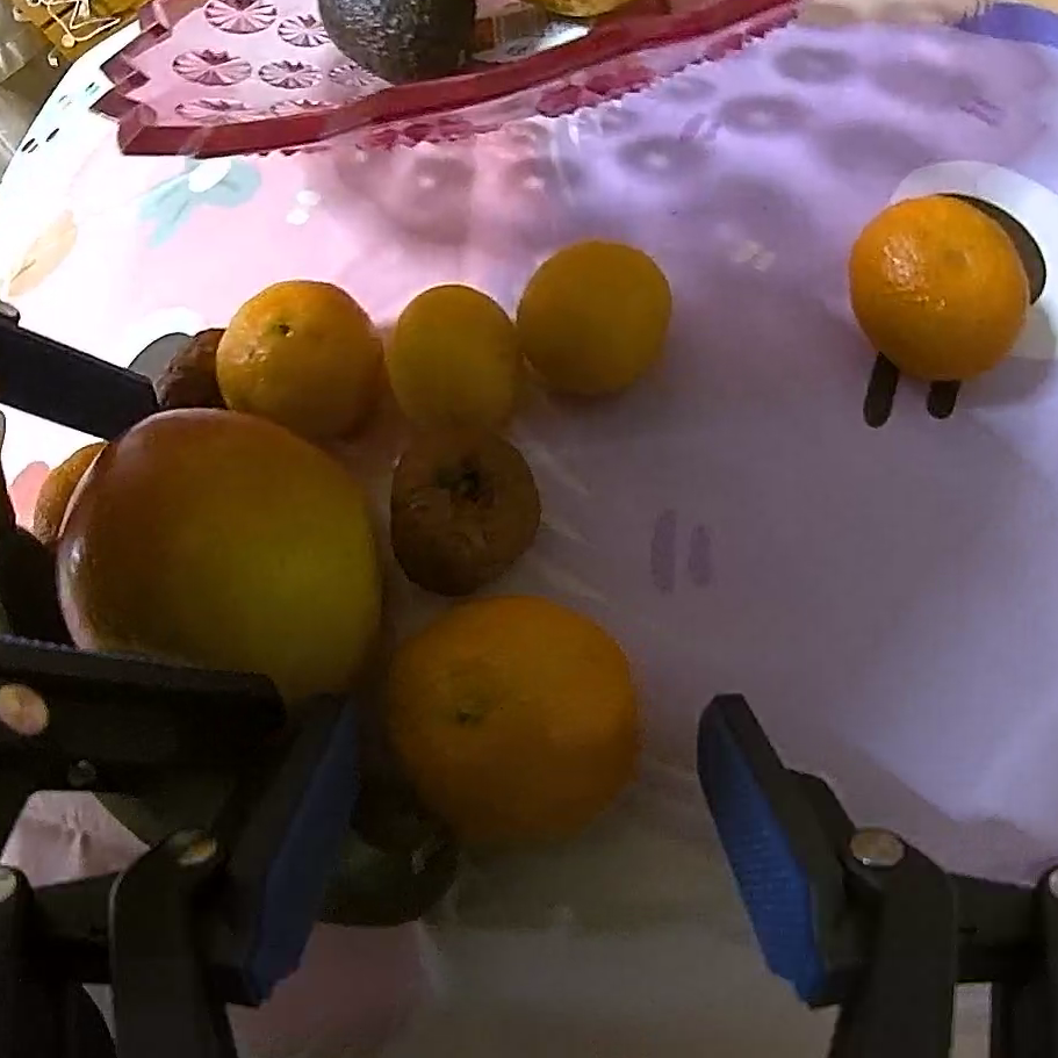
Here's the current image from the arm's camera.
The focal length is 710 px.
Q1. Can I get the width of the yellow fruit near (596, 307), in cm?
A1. 3.2 centimetres

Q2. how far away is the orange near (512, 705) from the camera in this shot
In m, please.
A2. 0.110 metres

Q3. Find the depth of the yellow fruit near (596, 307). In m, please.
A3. 0.139 metres

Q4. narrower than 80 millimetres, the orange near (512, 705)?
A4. yep

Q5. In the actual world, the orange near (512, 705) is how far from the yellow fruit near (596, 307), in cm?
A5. 8.0 centimetres

